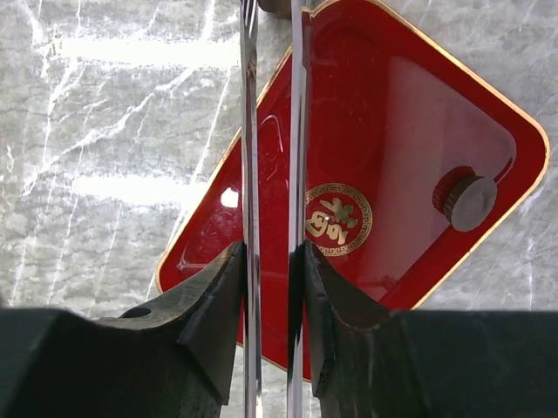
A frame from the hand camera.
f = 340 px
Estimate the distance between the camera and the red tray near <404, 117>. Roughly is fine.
0.21 metres.
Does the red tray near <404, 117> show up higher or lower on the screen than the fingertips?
Higher.
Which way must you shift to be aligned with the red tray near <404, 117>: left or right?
Right.
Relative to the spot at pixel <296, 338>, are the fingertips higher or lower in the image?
Higher.
